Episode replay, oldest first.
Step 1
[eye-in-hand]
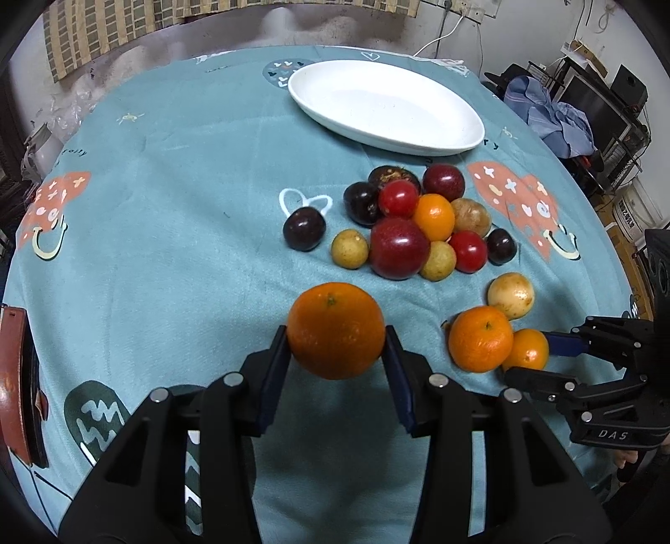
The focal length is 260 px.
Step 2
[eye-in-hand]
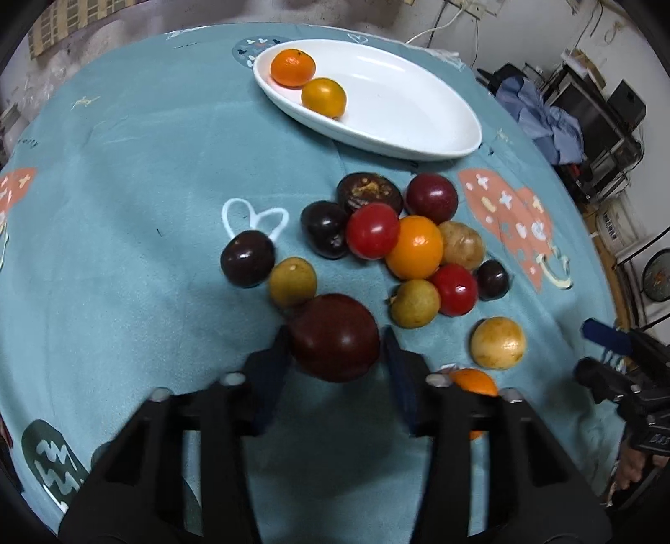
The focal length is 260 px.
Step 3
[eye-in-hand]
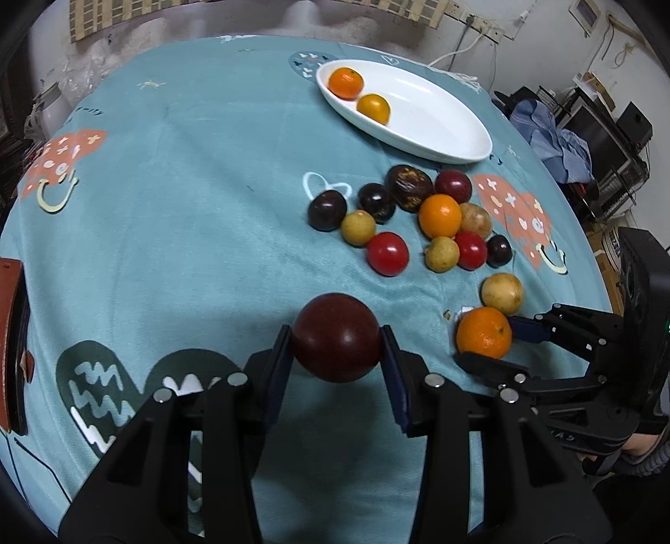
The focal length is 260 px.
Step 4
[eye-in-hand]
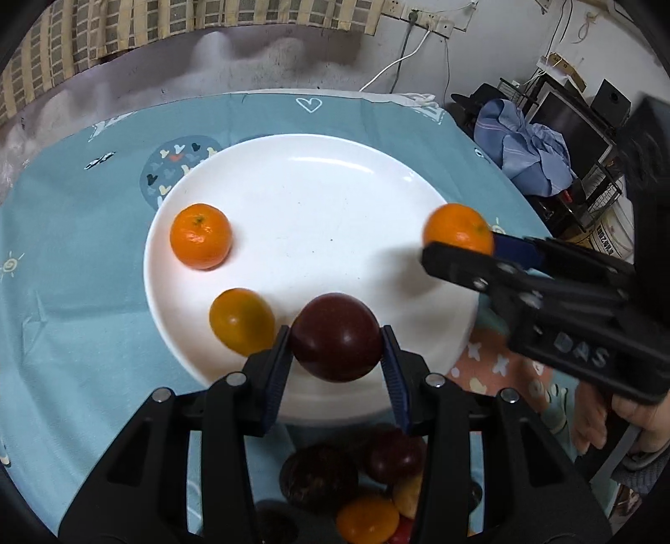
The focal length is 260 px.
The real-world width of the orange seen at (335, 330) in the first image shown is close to 42 millimetres.
